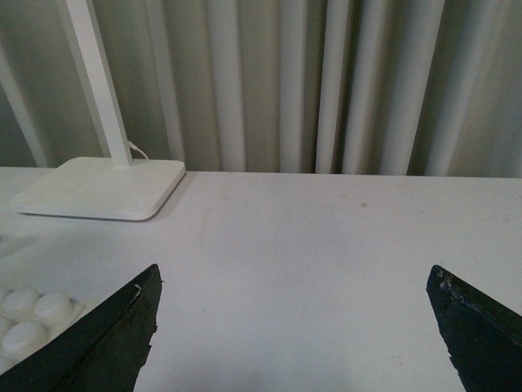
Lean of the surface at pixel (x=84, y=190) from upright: 89 degrees
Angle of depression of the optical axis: 30 degrees
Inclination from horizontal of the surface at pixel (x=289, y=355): 0 degrees
